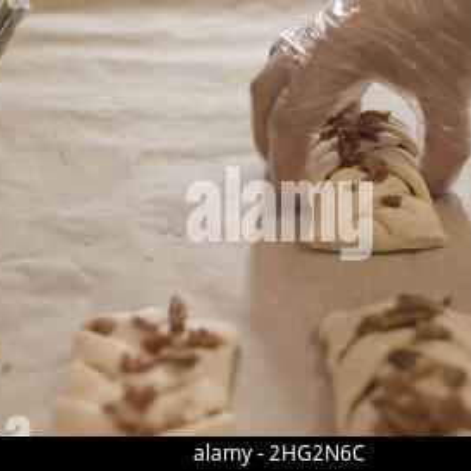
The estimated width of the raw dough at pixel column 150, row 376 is 0.078 meters.
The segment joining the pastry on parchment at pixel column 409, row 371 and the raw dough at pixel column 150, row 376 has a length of 0.116 meters.
